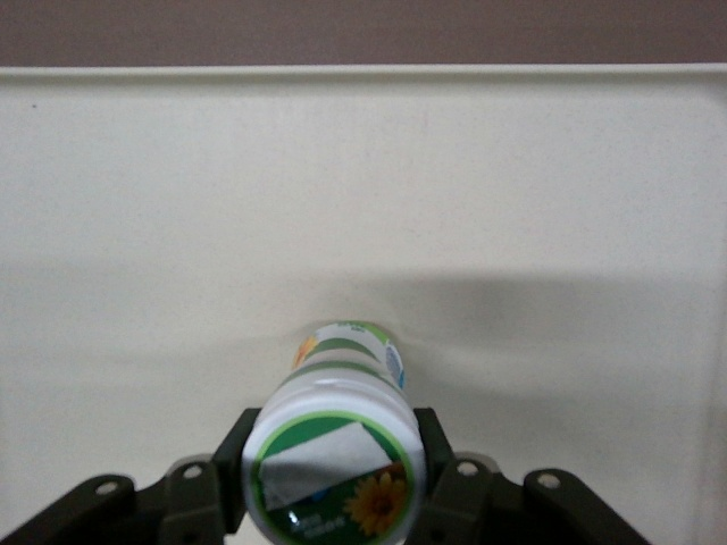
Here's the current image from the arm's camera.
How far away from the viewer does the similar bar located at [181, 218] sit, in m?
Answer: This photo doesn't show any similar bar.
